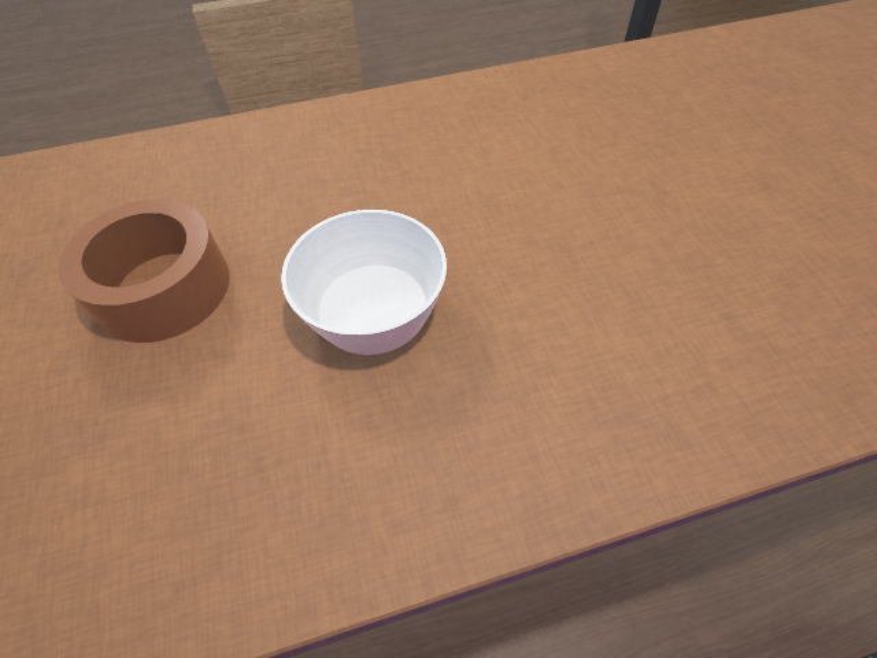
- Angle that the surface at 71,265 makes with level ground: 0 degrees
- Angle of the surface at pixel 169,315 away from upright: 0 degrees
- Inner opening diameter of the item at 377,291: 113 mm
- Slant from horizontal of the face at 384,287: 0 degrees
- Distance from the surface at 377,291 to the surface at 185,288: 142 mm
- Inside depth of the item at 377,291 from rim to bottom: 46 mm
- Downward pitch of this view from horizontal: 55 degrees
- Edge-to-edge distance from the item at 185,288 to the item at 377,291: 64 mm
